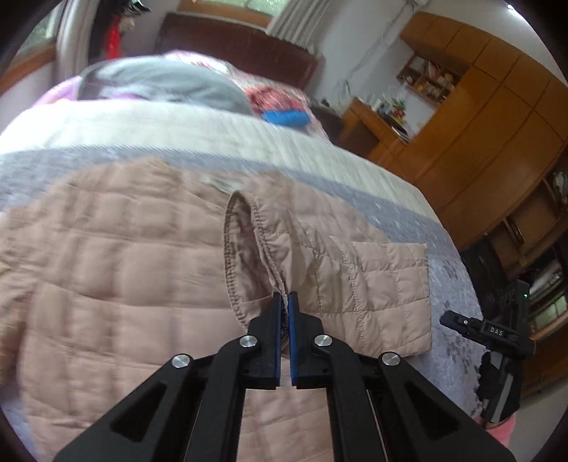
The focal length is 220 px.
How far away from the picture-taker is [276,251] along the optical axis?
0.443 ft

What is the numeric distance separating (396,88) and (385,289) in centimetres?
318.2

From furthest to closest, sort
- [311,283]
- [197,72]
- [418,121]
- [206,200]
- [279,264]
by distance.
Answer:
1. [418,121]
2. [197,72]
3. [206,200]
4. [311,283]
5. [279,264]

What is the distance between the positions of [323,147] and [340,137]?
247.3 centimetres

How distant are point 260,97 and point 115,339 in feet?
4.820

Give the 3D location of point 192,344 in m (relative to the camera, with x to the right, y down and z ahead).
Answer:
(-0.066, 0.075, 0.138)

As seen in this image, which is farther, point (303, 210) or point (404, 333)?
point (303, 210)

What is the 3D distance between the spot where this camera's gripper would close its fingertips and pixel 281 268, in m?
0.019

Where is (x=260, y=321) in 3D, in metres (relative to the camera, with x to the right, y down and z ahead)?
(-0.010, 0.037, 0.096)

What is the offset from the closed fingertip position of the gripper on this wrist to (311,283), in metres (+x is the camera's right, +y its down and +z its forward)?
(0.021, -0.004, 0.028)

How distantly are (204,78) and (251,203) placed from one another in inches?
26.93

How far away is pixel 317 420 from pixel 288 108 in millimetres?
1481

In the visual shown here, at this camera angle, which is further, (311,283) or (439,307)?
(439,307)

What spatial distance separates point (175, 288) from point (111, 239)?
0.253ft

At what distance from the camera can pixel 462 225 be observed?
47.99 inches

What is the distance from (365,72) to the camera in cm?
195.6

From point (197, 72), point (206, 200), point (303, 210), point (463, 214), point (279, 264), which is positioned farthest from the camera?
point (463, 214)

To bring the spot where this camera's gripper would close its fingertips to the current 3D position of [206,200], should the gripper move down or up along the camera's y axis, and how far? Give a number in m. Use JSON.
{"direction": "up", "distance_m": 0.079}

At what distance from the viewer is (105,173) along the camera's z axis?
0.602 ft

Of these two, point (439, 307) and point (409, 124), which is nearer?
point (439, 307)

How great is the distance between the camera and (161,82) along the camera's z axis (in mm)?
462

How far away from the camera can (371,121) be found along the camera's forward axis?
2058mm

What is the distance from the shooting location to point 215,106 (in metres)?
0.561

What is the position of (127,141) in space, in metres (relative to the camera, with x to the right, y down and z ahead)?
(-0.222, -0.143, 0.229)

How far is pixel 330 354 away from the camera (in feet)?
0.232

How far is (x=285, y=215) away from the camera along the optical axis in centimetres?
15.1

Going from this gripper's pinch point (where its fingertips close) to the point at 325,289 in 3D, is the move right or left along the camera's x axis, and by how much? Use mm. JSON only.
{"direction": "right", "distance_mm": 33}
